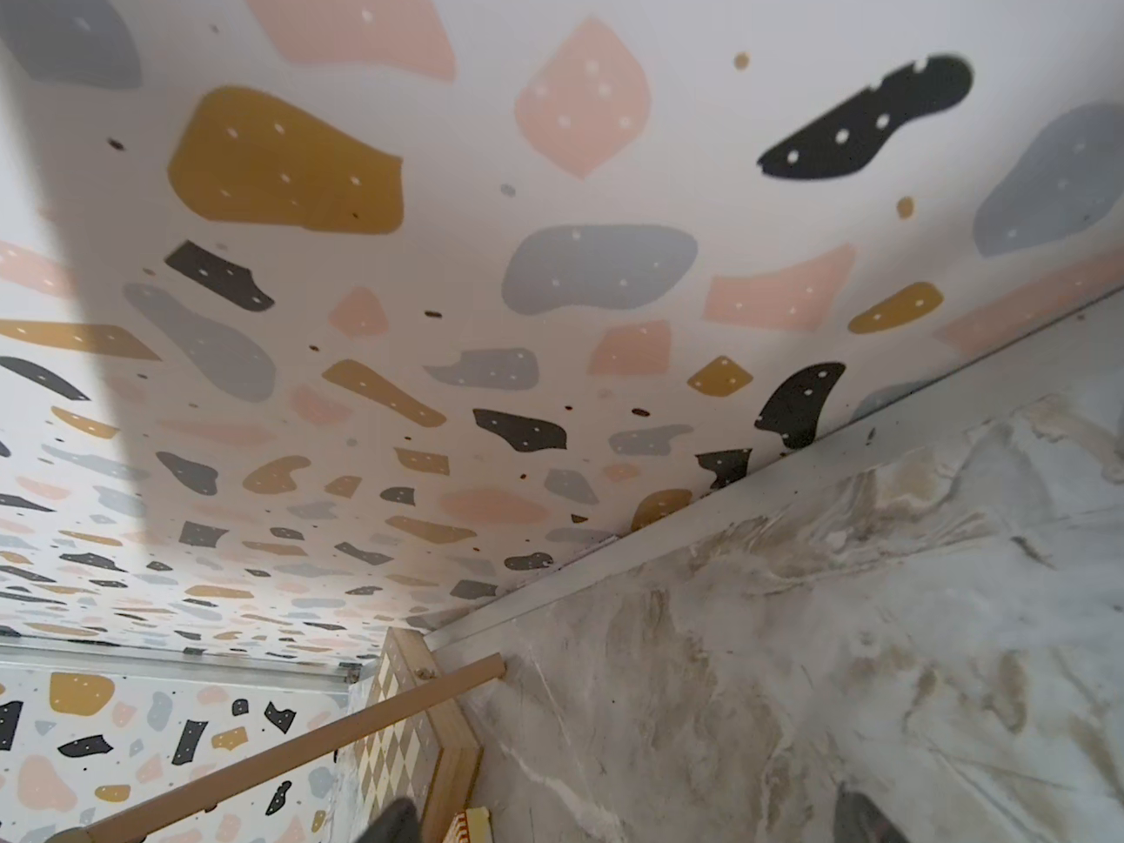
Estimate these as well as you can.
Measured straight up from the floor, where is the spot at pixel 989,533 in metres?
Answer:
Its height is 0.000 metres.
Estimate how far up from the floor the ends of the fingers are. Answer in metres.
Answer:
The drop is 0.102 metres.
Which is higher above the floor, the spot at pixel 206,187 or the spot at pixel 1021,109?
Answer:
The spot at pixel 206,187 is higher.
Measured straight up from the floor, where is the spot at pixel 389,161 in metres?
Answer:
It's 0.158 metres up.
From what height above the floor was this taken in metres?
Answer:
It's 0.164 metres up.
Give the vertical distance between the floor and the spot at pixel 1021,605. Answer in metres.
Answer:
Its height is 0.000 metres.
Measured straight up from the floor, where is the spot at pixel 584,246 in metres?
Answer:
Its height is 0.107 metres.
